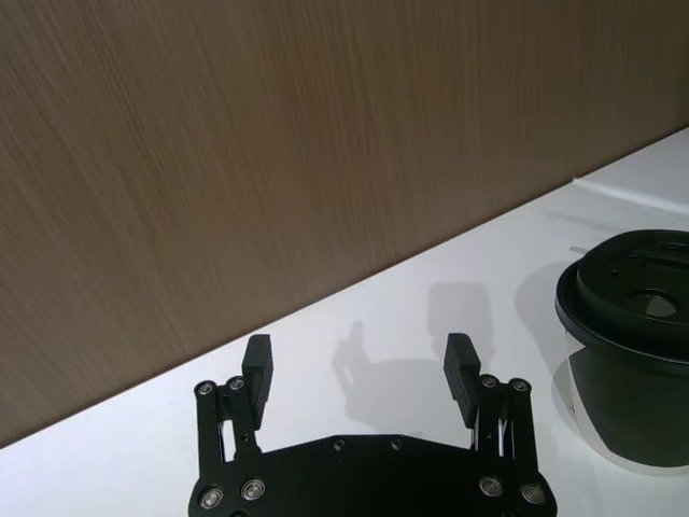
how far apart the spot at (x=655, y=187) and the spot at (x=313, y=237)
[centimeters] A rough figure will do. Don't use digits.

forty-one centimetres

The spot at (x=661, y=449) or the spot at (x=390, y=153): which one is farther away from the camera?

the spot at (x=390, y=153)

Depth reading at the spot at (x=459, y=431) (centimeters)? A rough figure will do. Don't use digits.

twenty-eight centimetres

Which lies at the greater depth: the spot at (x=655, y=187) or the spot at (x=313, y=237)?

the spot at (x=655, y=187)

